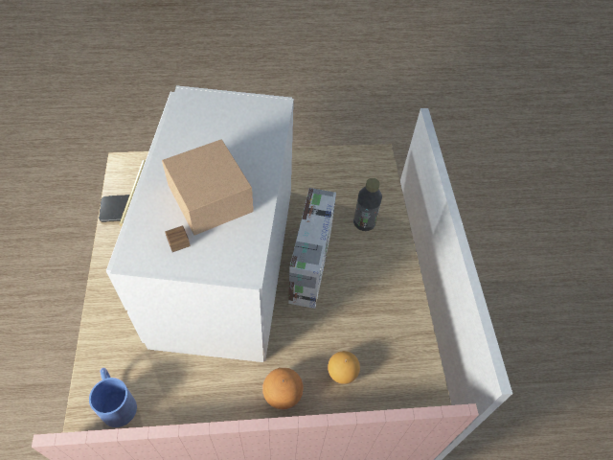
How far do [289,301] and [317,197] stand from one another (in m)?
0.23

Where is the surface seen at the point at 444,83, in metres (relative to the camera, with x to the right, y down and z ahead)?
(0.697, -0.736, 2.774)

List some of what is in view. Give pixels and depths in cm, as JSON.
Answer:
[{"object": "box", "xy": [311, 248], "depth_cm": 109.4}, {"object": "mug", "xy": [111, 400], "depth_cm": 105.8}]

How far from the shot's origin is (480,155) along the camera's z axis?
2.50m

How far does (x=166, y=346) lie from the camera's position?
1.10 m

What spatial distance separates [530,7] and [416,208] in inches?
91.84

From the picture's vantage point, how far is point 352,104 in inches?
104.64

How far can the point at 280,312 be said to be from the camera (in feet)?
3.88

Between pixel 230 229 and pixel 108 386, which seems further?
pixel 108 386

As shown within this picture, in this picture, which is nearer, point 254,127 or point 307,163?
point 254,127

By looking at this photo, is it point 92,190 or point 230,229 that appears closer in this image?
point 230,229

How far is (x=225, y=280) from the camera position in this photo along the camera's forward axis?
0.88 m

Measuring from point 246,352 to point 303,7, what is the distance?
250.7 centimetres

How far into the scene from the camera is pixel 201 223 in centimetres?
90.5

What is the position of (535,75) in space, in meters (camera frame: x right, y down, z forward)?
(1.184, -0.798, 2.841)

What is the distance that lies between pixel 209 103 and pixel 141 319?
1.450 ft

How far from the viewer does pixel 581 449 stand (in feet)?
5.84

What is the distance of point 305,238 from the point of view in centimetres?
110.8
